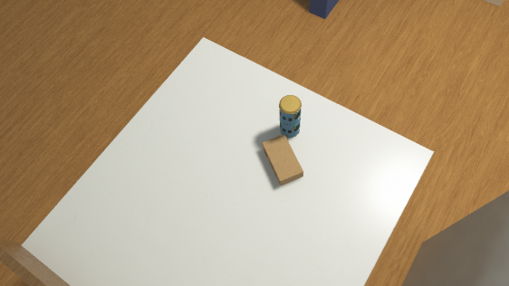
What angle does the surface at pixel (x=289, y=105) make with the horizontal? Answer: 0 deg
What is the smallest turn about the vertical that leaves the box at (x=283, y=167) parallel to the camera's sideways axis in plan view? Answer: 68 deg
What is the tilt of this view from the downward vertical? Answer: 26 deg
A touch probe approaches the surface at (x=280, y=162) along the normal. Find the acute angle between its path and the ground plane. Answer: 90 deg
